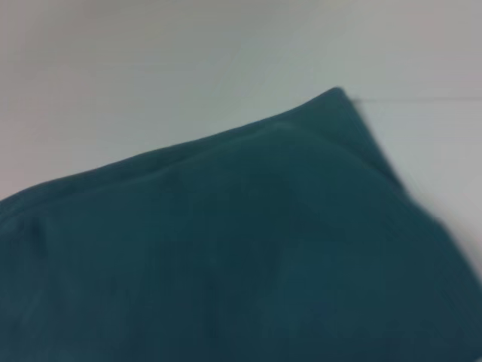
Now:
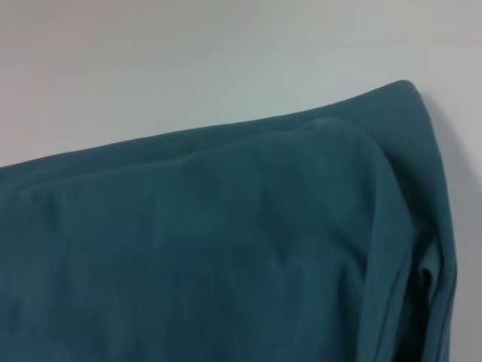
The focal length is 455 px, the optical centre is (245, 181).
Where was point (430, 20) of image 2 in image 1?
[431, 78]
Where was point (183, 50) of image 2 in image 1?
[184, 104]
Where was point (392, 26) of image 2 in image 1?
[393, 83]
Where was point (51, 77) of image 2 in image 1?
[54, 129]
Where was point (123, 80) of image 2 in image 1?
[125, 134]
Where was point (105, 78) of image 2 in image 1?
[106, 132]
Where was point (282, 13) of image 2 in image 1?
[283, 68]
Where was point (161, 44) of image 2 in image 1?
[163, 97]
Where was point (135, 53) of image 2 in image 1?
[137, 106]
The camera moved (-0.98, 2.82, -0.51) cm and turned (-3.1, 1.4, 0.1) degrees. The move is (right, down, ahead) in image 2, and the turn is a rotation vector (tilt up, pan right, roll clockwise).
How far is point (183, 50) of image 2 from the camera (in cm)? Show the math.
Match in image 1: (184, 104)
Lens distortion: small
Corrected for the turn = (184, 104) rotated by (3.1, -1.4, -0.1) degrees = (172, 78)
Shift in y = 78 − 50 = 28 px
Pixels from centre = 78 − 181 = -103 px
Depth = (focal length × move down − pixels from centre × move ahead) / shift = (455 × 2.82 − (-103) × (-0.51)) / 28 = (1283.1 − 52.53) / 28 = 1230.57 / 28 = 43.9 cm
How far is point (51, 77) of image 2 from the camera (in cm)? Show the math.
Match in image 1: (54, 129)
Lens distortion: small
Corrected for the turn = (54, 129) rotated by (3.1, -1.4, -0.1) degrees = (39, 104)
Shift in y = 104 − 77 = 27 px
Pixels from centre = 104 − 181 = -77 px
Depth = (focal length × move down − pixels from centre × move ahead) / shift = (455 × 2.82 − (-77) × (-0.51)) / 27 = (1283.1 − 39.27) / 27 = 1243.83 / 27 = 46.1 cm
